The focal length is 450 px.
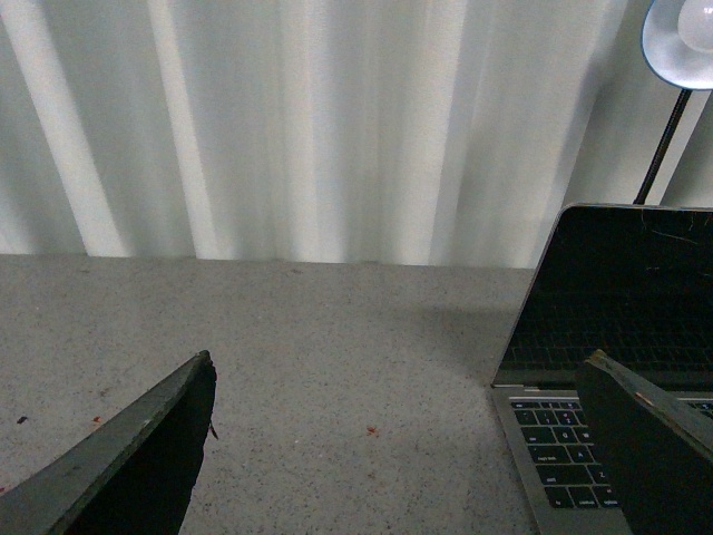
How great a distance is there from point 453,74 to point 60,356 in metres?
0.516

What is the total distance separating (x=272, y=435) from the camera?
0.383 meters

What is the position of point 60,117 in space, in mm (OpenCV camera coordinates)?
(-351, -186, 524)

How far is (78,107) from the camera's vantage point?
0.522 m

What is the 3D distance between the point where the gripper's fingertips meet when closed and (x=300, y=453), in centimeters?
30.1

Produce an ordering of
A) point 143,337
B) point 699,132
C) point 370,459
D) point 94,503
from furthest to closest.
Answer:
point 699,132, point 143,337, point 370,459, point 94,503

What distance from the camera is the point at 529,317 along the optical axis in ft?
1.203

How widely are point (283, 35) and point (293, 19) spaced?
0.83 inches

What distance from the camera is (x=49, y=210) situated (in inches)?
24.56

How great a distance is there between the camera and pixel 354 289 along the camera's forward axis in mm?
581

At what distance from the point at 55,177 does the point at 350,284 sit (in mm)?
424

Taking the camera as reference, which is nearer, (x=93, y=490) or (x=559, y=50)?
(x=93, y=490)

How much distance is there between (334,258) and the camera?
0.634 meters

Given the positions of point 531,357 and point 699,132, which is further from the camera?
point 699,132

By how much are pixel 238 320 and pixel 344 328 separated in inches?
4.85

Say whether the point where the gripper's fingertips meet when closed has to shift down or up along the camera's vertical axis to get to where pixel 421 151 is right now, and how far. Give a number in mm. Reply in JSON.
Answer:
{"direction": "up", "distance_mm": 173}

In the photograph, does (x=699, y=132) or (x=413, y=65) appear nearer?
(x=413, y=65)

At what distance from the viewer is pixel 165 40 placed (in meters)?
0.477

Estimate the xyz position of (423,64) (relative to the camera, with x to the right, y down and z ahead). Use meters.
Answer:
(0.076, -0.235, 0.496)

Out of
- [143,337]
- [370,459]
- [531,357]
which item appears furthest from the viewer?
[143,337]

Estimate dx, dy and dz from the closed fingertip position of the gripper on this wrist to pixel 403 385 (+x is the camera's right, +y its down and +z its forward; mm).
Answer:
(39, 88, 338)

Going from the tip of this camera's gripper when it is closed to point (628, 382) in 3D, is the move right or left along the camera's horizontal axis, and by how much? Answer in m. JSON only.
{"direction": "right", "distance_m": 0.045}

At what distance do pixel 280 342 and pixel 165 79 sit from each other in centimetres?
32.5

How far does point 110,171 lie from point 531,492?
592mm

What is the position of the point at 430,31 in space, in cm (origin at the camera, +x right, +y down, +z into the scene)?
(8.1, -26.2, 47.7)

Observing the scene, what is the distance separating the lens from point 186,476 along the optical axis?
0.086m

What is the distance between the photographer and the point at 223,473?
1.149 feet
